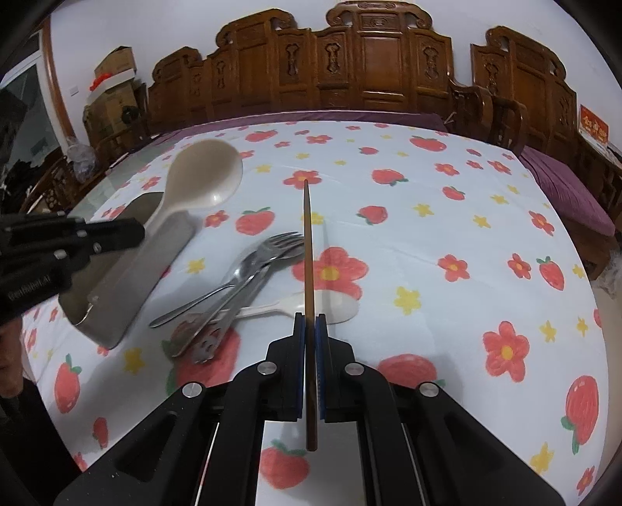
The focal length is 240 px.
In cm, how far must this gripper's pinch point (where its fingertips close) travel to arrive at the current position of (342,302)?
7.5

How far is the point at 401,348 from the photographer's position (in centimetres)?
16.5

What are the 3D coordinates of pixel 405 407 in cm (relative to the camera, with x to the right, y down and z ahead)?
(3.2, 4.8, 6.5)

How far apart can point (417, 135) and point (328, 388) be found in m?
0.539

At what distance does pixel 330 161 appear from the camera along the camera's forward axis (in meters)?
0.372

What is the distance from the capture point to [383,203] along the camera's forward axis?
0.928ft

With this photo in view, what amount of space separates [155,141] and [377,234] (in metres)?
1.794

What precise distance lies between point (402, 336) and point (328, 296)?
0.071 meters

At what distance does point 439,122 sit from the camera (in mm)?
795

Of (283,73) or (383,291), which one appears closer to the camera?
(383,291)

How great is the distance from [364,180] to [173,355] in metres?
0.316

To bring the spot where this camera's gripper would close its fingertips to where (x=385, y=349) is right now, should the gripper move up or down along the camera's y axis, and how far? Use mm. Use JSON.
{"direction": "down", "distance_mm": 30}

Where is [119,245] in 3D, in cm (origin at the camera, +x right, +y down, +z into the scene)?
(-12.2, -1.1, 11.9)

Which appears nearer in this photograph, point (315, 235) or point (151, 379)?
point (151, 379)

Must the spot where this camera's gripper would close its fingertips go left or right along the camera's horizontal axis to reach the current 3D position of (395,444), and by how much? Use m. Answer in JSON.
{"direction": "right", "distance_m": 0.021}

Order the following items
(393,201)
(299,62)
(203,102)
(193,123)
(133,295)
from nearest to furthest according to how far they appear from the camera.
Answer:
(133,295), (393,201), (299,62), (203,102), (193,123)

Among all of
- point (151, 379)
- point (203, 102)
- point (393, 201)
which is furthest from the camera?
point (203, 102)

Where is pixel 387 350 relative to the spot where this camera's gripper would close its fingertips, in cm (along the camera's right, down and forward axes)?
(5.8, 3.0, 3.7)

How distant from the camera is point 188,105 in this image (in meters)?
1.252

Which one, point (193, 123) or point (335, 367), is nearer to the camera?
point (335, 367)

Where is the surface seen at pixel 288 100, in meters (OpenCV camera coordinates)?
(-0.113, -0.871, 1.073)

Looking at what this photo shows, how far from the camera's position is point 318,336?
103 millimetres

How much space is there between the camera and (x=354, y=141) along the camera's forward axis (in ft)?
1.391

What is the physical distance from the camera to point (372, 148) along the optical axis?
0.394 meters

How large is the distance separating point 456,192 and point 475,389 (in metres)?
0.266

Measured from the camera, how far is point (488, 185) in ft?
0.971

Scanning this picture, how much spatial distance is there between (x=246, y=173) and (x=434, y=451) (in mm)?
419
